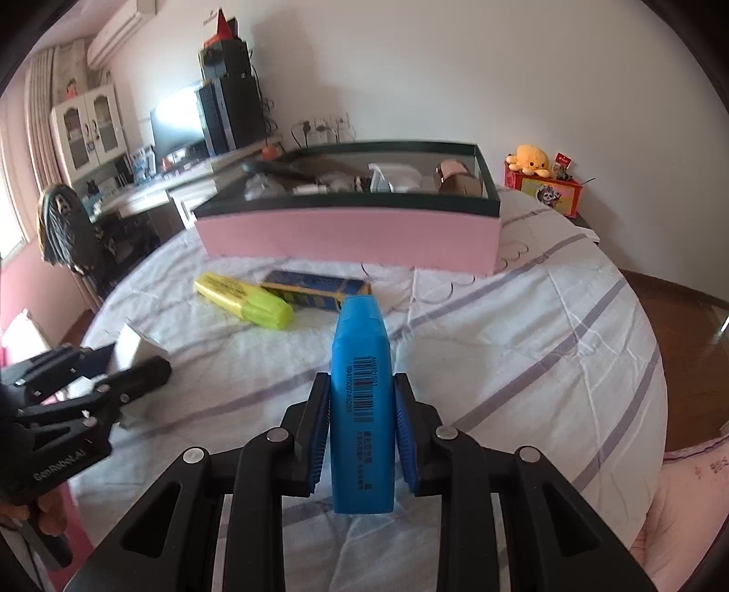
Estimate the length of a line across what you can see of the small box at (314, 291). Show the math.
Physical size ~ 2.3 cm
Edges: (313, 307), (317, 274)
Size in the image = sqrt((317 - 313)**2 + (307 - 274)**2) = 33 px
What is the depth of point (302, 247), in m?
0.228
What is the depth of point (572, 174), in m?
0.935
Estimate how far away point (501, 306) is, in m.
0.162
